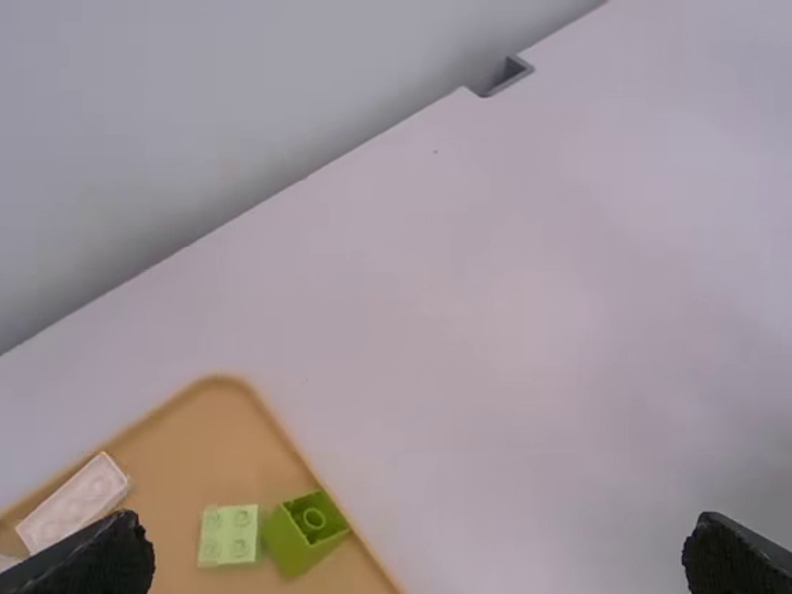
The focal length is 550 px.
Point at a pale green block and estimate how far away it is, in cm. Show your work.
Position in the image: (230, 536)
Opposite edges: (228, 505), (228, 565)
Size in pixels = 565 - 505 = 60 px
Real size ~ 3.3 cm
Depth = focal length * real size / size in pixels = 550 * 3.3 / 60 = 30.2 cm
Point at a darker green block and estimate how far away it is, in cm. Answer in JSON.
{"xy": [307, 531], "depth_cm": 30.6}
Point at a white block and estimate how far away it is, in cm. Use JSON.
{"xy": [75, 500], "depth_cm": 33.7}
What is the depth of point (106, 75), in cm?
35.5
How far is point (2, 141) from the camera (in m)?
0.344
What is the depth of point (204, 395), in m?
0.380
